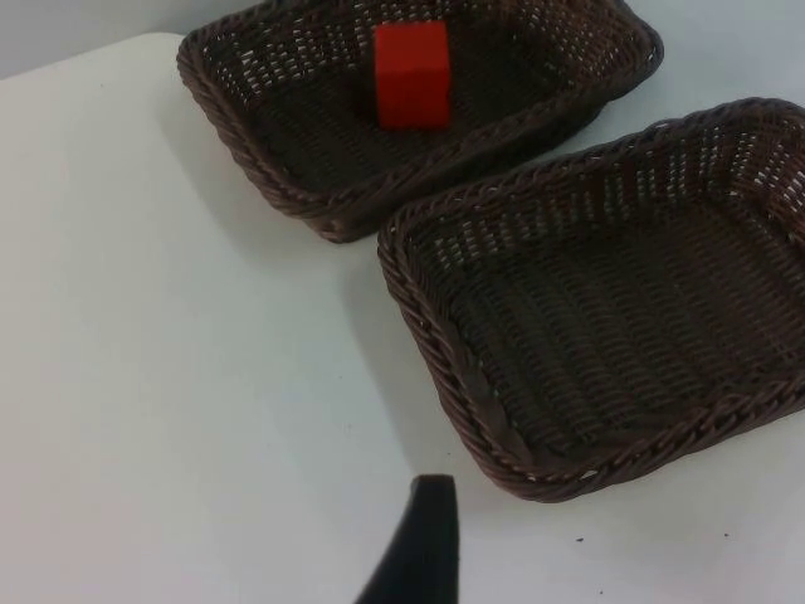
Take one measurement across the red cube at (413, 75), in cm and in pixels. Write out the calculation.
True size ≈ 4.8 cm
Edges: (376, 75), (449, 75)
Apparent size = 449 - 376 = 73 px
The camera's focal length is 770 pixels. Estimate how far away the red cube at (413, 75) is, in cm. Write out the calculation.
Distance = focal length · true size / apparent size = 770 · 4.8 / 73 = 50.6 cm
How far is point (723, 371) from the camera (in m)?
0.448
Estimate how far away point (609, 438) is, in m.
0.418
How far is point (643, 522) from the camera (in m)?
0.413
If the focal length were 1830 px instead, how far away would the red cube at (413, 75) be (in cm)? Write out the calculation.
Distance = focal length · true size / apparent size = 1830 · 4.8 / 73 = 120.3 cm
